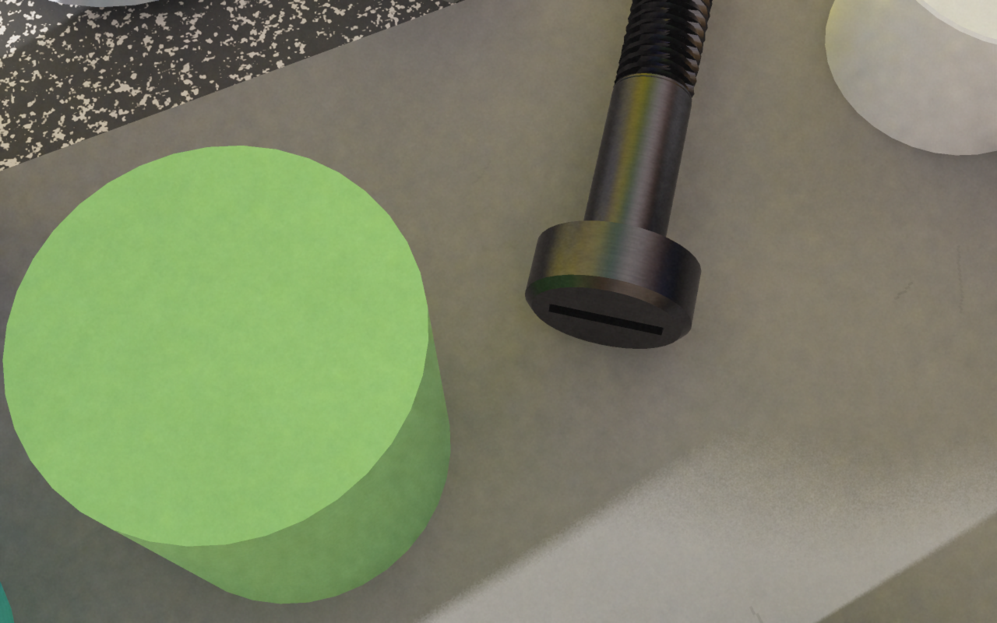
**Question:** Tell me the distance from the viewpoint to the cylinder located at (234,372).
**Answer:** 15.2 cm

**Question:** What distance separates the surface at (58,479) from the camera?
**Answer:** 14.7 cm

**Question:** Next: the surface at (884,396) or the surface at (169,501), which is closer to the camera?
**Answer:** the surface at (169,501)

**Question:** The surface at (151,537) — depth?
**Answer:** 14.4 cm

